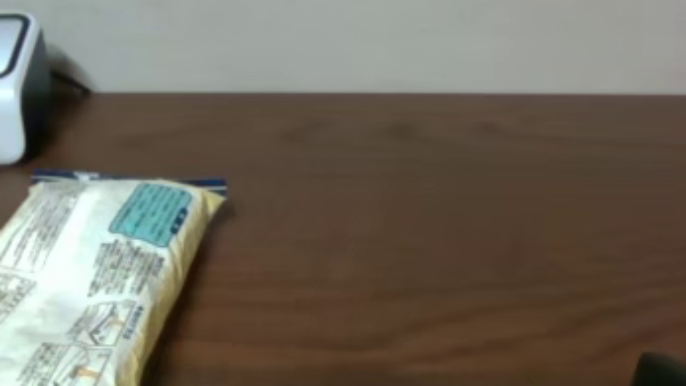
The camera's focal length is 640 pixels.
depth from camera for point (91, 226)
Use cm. 33.7 cm.
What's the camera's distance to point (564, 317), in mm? 355 mm.
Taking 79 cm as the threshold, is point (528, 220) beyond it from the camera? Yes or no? No.
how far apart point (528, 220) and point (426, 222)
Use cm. 6.9 cm.
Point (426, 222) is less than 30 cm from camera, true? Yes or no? No.
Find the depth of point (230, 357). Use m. 0.319 m.
